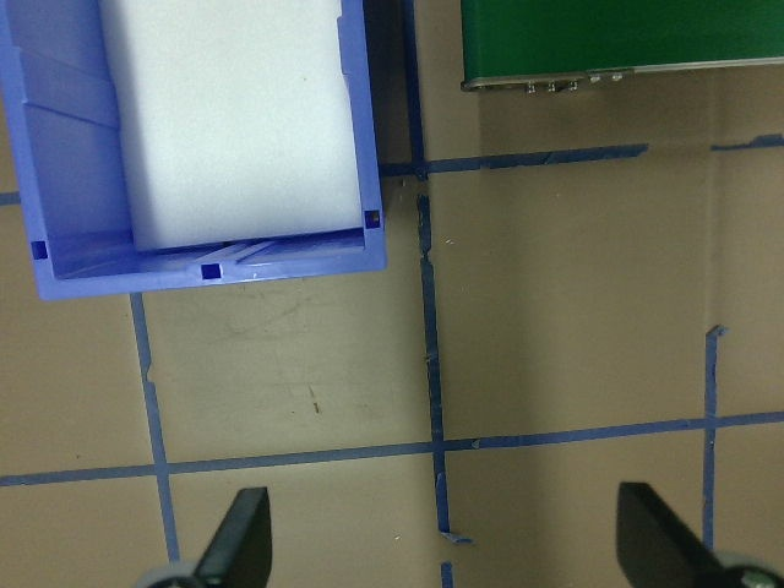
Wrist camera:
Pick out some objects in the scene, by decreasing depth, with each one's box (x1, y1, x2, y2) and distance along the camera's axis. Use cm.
- white foam sheet: [100, 0, 361, 250], 41.3 cm
- green metal box: [462, 0, 784, 92], 37.2 cm
- blue plastic bin: [0, 0, 386, 299], 34.3 cm

